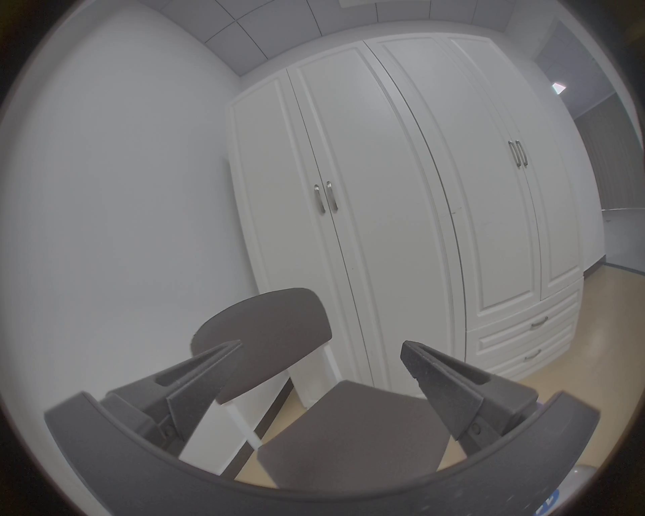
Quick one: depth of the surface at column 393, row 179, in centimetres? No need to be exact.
52 centimetres.
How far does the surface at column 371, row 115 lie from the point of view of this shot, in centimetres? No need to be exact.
51 centimetres.
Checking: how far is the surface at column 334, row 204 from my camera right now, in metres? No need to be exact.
0.59 metres.
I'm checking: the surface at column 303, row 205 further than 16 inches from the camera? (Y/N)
Y.
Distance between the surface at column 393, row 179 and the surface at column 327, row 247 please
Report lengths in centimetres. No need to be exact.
33 centimetres.
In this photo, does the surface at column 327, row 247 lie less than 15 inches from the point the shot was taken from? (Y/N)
N.
